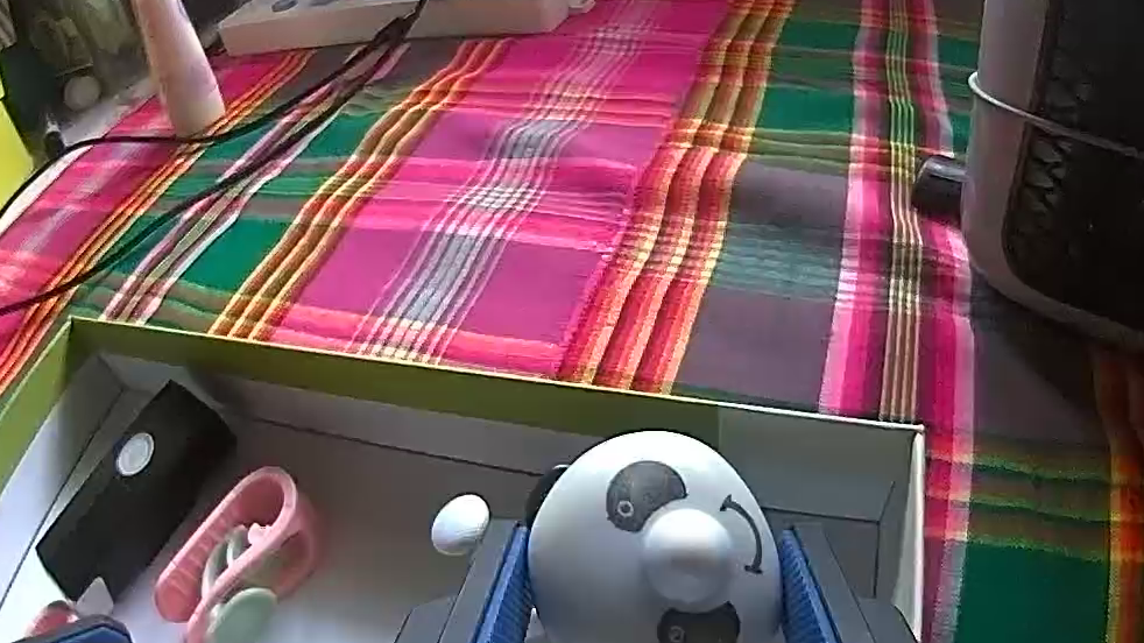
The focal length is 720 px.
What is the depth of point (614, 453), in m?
0.115
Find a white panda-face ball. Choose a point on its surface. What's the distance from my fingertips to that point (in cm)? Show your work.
Where the fingertips would meet: at (652, 559), depth: about 12.9 cm
White panda-face ball: at (655, 580), depth: about 10.4 cm
Ahead = object depth - fingertip depth = 10.4 - 12.9 = -2.5 cm
Right of the fingertips: about 0.0 cm
Down from the fingertips: about -0.4 cm
Total distance = sqrt(ahead^2 + right^2 + down^2) = sqrt((-2.5)^2 + 0.0^2 + (-0.4)^2) = 2.5 cm
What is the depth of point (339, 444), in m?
0.171
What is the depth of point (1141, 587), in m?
0.127
